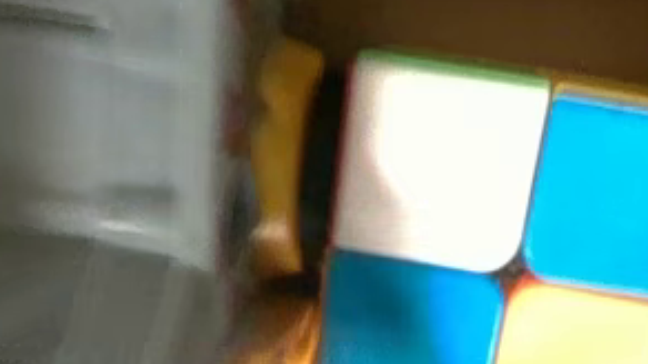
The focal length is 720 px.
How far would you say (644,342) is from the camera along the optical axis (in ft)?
0.305

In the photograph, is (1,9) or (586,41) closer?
(1,9)

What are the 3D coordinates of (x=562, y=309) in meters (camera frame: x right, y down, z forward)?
(0.033, 0.017, 0.094)

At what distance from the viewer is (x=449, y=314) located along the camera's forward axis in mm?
96

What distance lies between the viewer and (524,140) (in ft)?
0.298

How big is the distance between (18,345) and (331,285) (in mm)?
38

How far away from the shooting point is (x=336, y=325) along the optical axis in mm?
99

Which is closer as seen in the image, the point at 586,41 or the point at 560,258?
the point at 560,258

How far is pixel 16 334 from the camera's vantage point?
0.086 meters

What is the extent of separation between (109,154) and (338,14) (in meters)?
0.064

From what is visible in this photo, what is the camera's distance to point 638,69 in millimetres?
128

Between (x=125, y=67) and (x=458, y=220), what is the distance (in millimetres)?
44

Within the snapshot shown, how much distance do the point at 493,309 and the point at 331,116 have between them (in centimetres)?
3.7

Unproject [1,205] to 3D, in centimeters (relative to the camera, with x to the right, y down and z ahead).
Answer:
(-3.7, 0.3, 9.0)

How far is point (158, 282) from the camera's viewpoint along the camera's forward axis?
0.087 meters

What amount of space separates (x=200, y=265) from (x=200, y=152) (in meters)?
0.014

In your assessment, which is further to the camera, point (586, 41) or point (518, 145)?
point (586, 41)

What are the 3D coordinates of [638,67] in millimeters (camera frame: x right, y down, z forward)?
(58, -21, 128)

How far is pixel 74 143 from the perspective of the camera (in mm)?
86

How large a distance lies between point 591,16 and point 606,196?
0.164 feet

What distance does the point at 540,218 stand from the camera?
92 millimetres
